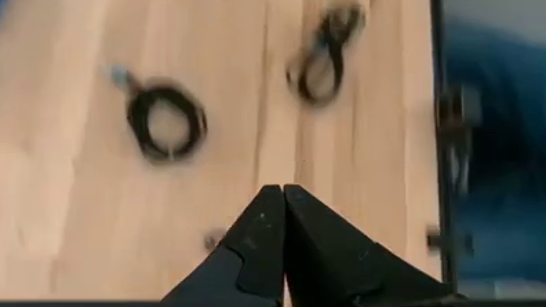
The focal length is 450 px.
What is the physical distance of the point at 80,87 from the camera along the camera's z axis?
1.531 ft

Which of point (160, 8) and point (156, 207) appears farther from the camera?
point (160, 8)

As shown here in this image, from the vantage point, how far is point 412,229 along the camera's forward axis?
54.2cm

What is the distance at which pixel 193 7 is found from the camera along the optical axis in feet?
1.72

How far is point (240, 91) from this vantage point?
518mm

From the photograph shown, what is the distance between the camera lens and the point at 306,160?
52.2cm

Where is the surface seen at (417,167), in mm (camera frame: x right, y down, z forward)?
(175, 16, 563)

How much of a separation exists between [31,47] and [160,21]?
0.14m

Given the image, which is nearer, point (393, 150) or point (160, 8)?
point (160, 8)

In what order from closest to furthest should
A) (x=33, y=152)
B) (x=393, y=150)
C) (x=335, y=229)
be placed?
1. (x=335, y=229)
2. (x=33, y=152)
3. (x=393, y=150)

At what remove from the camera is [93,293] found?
429mm

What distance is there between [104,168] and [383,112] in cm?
34.0

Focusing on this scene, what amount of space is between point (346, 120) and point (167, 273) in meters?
0.27

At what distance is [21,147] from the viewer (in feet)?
1.43

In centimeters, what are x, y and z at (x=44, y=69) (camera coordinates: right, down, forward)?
(-24.7, -9.1, 46.0)

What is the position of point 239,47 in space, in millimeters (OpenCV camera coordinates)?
(-41, -128, 530)

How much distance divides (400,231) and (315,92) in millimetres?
191

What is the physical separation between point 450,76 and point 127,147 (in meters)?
0.51

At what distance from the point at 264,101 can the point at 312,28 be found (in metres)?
0.12

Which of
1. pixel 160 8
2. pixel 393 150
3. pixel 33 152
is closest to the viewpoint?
pixel 33 152

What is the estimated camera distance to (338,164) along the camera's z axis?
53.3 cm

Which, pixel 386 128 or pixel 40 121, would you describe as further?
pixel 386 128

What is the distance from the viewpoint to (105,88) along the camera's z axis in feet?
1.55
